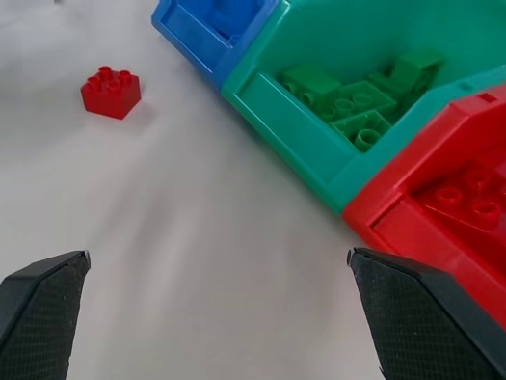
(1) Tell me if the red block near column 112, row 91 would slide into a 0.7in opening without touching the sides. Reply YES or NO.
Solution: NO.
